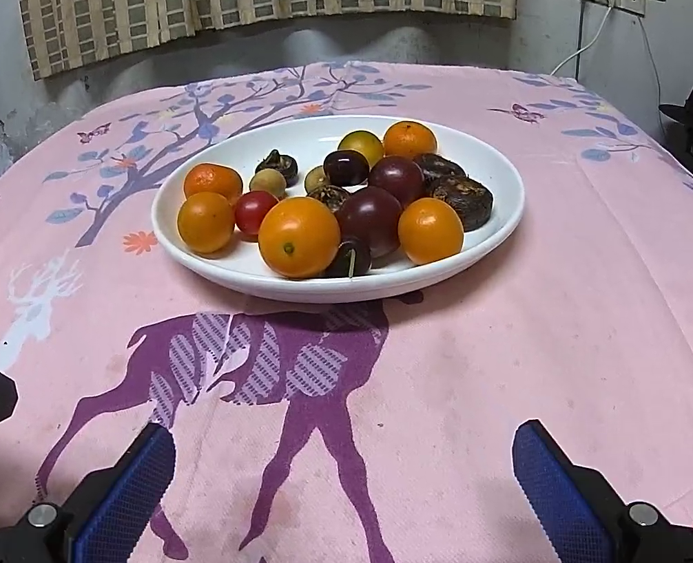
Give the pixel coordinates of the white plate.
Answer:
[508,197]

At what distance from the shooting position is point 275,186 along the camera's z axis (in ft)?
0.977

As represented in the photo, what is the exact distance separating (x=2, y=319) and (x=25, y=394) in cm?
9.5

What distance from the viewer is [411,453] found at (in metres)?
0.157

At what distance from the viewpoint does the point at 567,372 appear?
177 millimetres

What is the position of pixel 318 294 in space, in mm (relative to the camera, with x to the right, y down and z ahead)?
(-13, 6, 193)

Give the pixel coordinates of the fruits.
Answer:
(336, 204)

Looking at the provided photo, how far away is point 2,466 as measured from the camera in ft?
0.487

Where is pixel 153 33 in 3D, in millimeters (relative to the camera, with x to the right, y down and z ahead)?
(-483, -638, 862)

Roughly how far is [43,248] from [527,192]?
41.2cm

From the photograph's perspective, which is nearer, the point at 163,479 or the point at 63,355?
the point at 163,479

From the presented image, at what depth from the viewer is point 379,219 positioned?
225mm

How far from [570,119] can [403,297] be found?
1.267 ft

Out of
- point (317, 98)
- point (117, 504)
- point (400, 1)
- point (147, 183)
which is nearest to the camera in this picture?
point (117, 504)

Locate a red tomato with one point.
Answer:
(255, 210)

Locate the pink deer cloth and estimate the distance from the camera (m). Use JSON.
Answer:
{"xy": [550, 362], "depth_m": 0.183}

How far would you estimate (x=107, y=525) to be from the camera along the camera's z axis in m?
0.065

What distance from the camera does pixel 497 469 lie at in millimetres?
147

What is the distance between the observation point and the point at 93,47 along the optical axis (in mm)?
945

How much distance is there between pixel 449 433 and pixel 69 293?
26.0 centimetres
